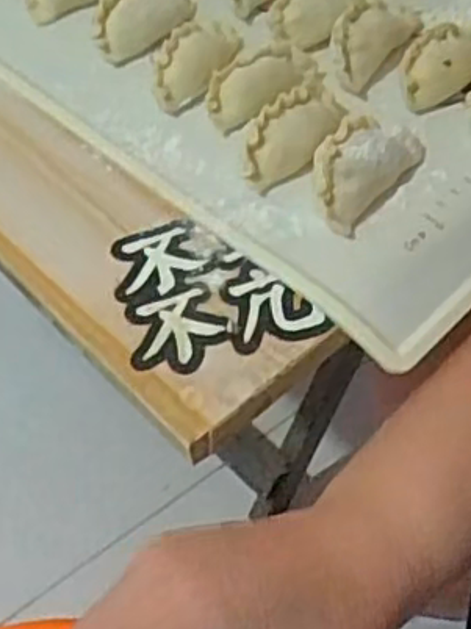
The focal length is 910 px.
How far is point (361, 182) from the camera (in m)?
0.36
